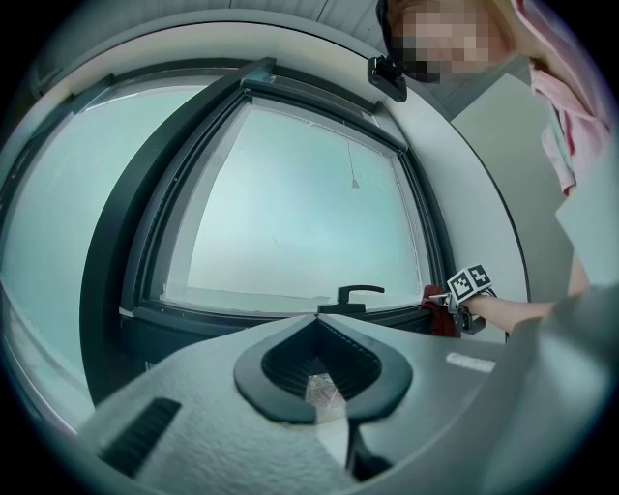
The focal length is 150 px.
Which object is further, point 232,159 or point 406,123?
point 406,123

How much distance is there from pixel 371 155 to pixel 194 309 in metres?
0.86

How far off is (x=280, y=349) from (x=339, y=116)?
74.1cm

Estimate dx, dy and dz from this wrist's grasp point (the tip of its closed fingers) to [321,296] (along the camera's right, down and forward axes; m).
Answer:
(0.010, 0.065, 0.220)

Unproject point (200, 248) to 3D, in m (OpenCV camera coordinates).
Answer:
(-0.240, 0.007, 0.267)

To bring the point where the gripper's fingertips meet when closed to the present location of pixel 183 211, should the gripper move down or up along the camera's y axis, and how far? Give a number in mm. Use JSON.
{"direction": "up", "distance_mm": 130}

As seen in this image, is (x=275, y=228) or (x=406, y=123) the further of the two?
(x=406, y=123)

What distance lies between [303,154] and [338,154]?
0.16 m

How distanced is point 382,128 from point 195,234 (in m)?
1.24

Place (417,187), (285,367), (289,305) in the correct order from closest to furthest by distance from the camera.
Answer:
(285,367) → (289,305) → (417,187)

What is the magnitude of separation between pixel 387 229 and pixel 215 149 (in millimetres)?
616

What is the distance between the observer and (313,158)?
0.47 m

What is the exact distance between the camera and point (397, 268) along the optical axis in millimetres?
456

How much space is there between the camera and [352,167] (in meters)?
0.53

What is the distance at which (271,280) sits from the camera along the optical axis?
30.3 centimetres

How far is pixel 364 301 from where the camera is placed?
0.37 metres

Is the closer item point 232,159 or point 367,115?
point 232,159

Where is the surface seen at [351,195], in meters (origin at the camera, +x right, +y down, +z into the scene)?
(0.128, -0.169, 0.472)

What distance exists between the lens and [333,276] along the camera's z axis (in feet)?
1.17

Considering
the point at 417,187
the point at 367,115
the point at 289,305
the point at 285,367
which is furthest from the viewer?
the point at 367,115

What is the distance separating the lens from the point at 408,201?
0.58m

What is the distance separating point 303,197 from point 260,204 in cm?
11.9

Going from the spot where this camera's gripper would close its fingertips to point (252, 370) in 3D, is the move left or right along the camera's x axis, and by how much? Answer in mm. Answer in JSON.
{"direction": "left", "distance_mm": 33}

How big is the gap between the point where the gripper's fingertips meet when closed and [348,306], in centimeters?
22.2

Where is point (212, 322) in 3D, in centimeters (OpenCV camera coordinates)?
(-15.9, 12.1, 18.7)

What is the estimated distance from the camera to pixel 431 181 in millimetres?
545

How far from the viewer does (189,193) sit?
26.9cm
